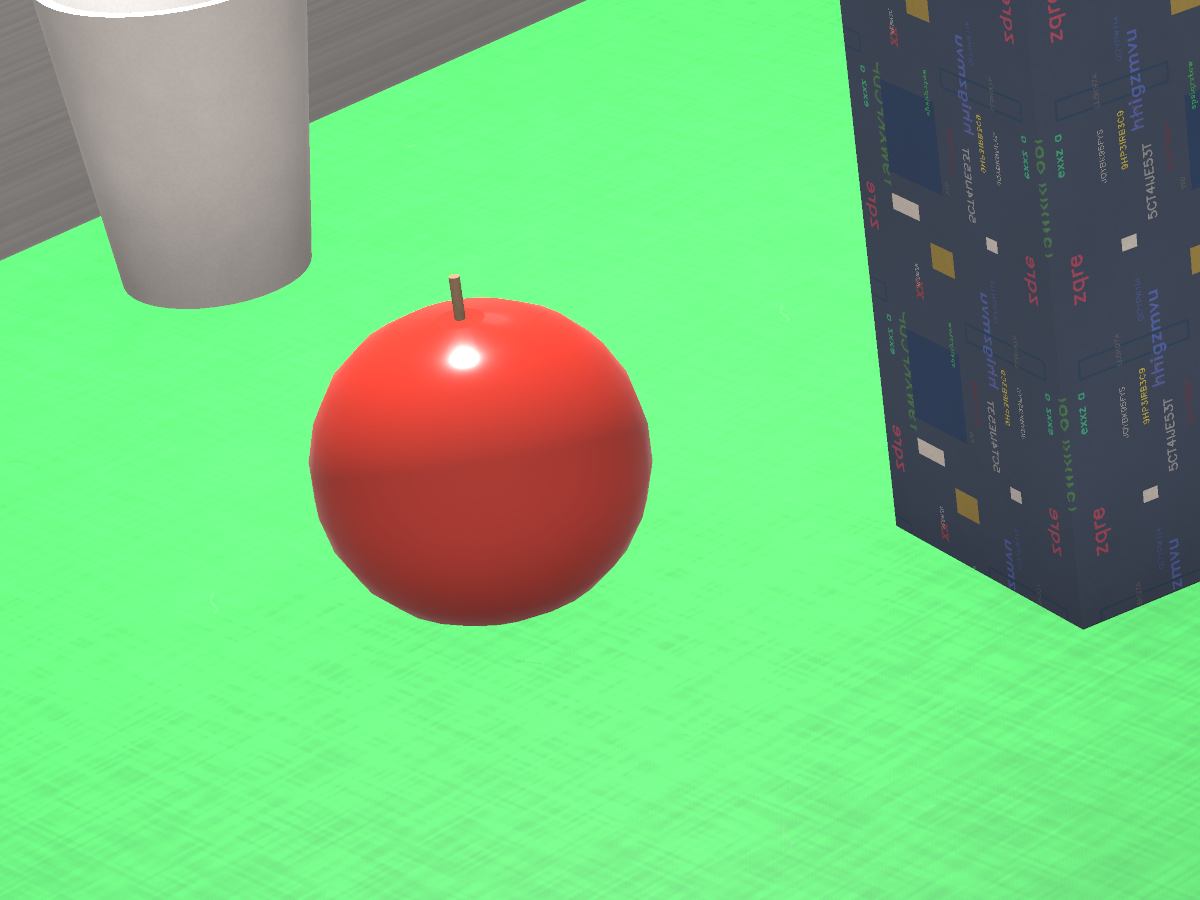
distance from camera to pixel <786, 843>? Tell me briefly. Around 1.08 m.
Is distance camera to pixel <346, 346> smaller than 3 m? yes
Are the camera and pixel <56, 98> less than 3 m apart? yes
